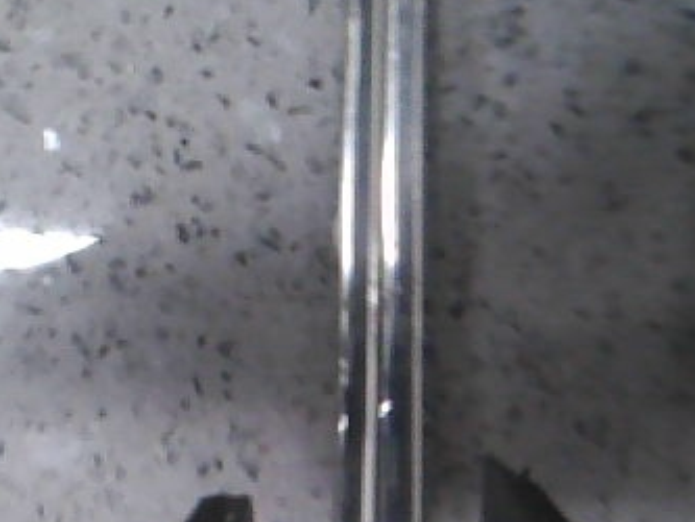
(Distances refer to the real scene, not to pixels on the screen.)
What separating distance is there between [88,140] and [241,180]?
21mm

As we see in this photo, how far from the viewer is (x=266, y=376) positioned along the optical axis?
15.1 centimetres

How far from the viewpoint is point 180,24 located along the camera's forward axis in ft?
0.46

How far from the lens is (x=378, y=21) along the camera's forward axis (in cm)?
14.2

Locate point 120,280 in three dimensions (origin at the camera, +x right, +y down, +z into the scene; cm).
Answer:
(-3.2, 0.3, 14.7)

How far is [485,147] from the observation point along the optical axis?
0.480ft

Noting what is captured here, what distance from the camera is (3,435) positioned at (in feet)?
0.49

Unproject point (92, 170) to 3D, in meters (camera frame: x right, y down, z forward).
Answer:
(-0.035, -0.013, 0.143)

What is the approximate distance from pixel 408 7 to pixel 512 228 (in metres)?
0.04

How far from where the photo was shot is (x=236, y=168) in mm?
145

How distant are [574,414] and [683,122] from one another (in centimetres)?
4.6

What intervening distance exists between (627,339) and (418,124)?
45 millimetres

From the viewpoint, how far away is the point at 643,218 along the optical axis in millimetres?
150

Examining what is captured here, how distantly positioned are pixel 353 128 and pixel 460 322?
0.03 m

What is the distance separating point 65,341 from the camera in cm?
14.8

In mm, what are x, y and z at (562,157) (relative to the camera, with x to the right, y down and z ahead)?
(31, -15, 147)

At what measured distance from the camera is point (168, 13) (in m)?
0.14
